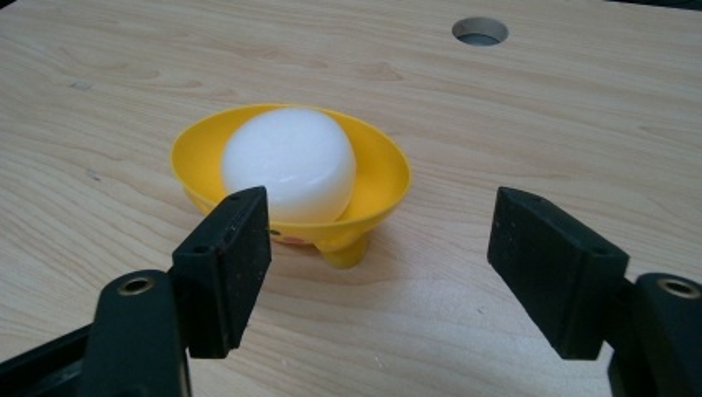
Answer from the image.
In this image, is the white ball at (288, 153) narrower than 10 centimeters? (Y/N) Y
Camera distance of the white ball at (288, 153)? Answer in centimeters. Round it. 17 centimeters
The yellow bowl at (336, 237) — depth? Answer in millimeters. 164 millimeters
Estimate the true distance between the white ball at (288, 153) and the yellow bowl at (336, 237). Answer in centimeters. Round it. 4 centimeters
